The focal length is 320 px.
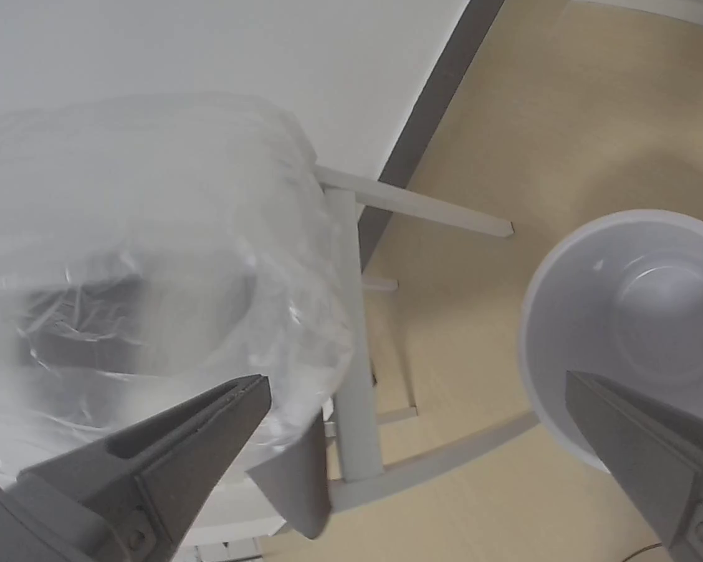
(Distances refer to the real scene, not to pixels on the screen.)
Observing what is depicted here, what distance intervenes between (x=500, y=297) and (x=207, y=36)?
2.481ft

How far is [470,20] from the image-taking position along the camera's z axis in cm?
56.8

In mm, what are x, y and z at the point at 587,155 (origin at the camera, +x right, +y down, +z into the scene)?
(395, -202, 419)

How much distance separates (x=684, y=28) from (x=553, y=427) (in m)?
0.625

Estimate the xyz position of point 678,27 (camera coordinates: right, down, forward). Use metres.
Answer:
(0.512, -0.387, 0.237)

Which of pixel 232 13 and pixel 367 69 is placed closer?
pixel 232 13

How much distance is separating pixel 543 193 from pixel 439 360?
43.2cm

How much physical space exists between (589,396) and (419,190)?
2.585 ft

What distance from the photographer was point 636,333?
35.8cm

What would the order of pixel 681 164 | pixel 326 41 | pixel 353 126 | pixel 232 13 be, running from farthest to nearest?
pixel 353 126
pixel 326 41
pixel 232 13
pixel 681 164

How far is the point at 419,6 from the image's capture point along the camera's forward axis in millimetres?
529

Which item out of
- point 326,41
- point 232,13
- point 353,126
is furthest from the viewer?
point 353,126

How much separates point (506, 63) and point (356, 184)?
522 millimetres

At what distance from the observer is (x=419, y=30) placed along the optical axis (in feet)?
1.867

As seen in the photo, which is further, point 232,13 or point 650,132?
point 232,13

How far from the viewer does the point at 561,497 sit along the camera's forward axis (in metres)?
0.443

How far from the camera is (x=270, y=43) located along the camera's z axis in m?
0.522

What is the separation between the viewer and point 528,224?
53.0 cm

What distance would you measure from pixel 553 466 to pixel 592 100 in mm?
654

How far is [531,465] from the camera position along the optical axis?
0.500 m

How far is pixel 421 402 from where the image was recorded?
0.766 meters

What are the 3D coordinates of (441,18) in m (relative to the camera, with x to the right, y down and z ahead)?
(0.186, -0.592, 0.558)
